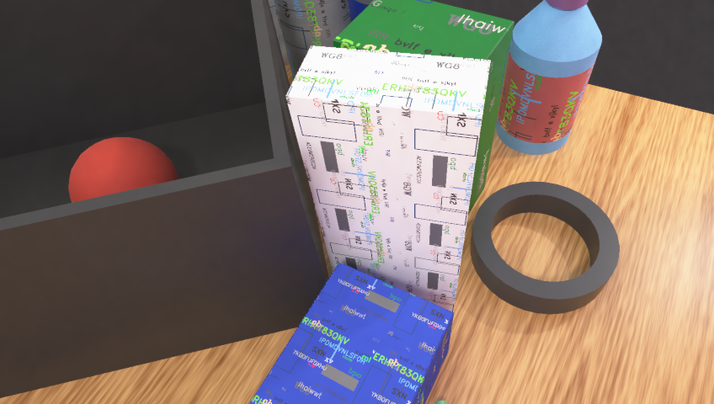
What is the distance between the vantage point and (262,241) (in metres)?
0.271

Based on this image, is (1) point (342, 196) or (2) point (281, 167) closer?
(2) point (281, 167)

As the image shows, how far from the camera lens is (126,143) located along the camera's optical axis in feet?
1.253

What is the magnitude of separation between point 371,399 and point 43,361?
22.1 cm

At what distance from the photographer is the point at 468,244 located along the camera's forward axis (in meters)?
0.391

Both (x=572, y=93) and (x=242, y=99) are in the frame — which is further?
(x=242, y=99)

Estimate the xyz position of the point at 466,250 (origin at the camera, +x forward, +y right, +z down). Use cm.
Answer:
(38.8, 8.7, 3.8)

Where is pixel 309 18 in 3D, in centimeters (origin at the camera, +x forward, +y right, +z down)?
(43.5, -4.2, -16.2)

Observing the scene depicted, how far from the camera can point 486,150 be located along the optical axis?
1.211 ft

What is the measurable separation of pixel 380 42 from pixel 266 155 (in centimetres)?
20.6

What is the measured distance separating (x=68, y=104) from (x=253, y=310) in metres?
0.297

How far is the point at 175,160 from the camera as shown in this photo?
0.474 m

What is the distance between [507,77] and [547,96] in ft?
0.128

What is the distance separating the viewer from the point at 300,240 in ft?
0.909

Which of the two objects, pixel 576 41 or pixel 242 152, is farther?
pixel 242 152

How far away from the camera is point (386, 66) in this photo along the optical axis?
0.755 feet

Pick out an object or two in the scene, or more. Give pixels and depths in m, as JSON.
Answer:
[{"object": "box", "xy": [391, 160], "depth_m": 0.241}]

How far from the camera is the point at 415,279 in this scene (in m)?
0.333
